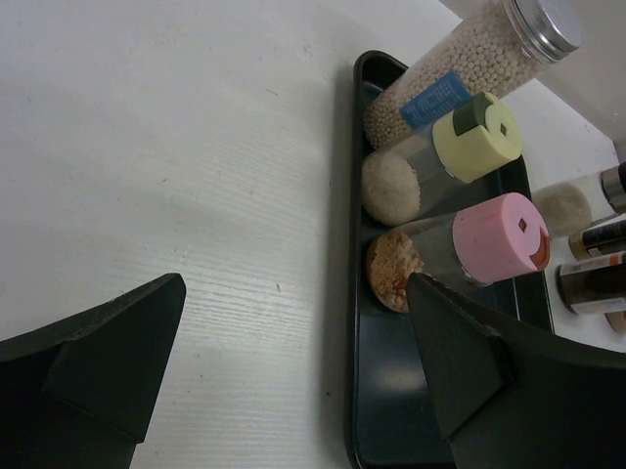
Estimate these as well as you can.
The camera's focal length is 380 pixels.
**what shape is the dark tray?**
it looks like a rectangle with rounded corners.

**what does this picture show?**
it shows a gripper's view of clear containers with dry contents lying in a dark tray on a light surface.

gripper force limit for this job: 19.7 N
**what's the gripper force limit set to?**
19.7 N

**The pink-capped bottle @ (494, 239) is on the left or the right of the end effector?**
right

**How long is a straight line from the fingertips to the yellow-capped bottle @ (479, 136)? I need it in cm. Leave out the unit.**
14.9

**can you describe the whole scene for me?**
a dark tray holding a few clear containers lying on their sides sits on a pale surface, with more containers off to the right. the left part of the surface is mostly empty. two dark gripper fingers poke in from the bottom of the view.

**I'd like the distance from the camera to the point @ (469, 55). I need it in cm. Leave out the unit.**
24.4

**Give the lateral move that would center the gripper on the point @ (469, 55). I need it in cm.**
11.1 to the right

